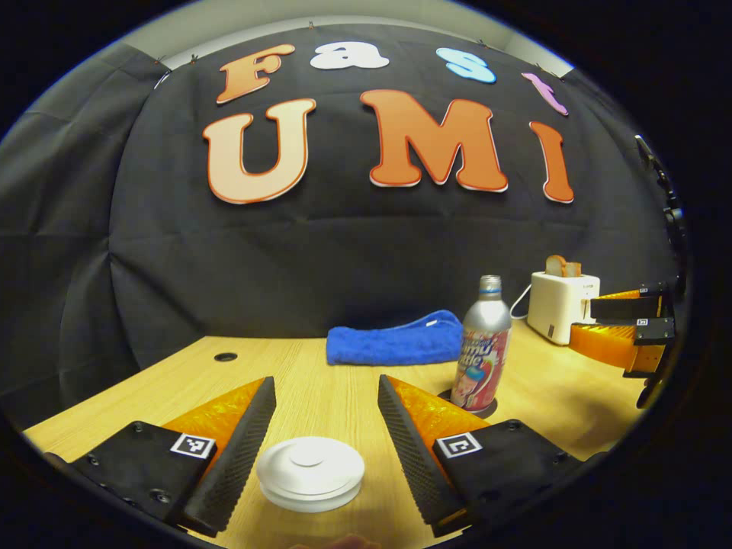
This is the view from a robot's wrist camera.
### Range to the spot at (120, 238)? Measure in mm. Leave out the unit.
418

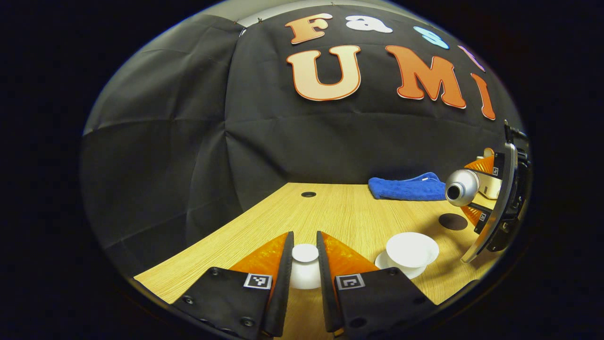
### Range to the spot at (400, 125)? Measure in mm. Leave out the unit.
478

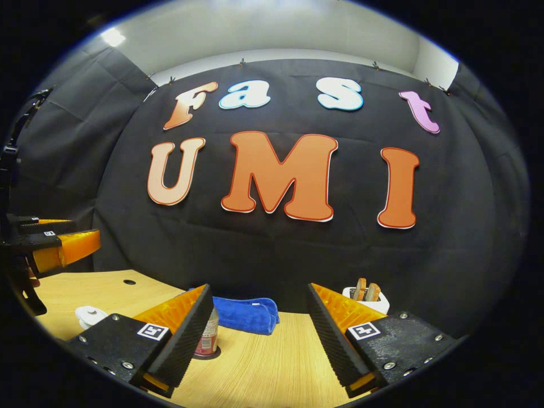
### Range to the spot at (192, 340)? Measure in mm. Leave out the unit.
73

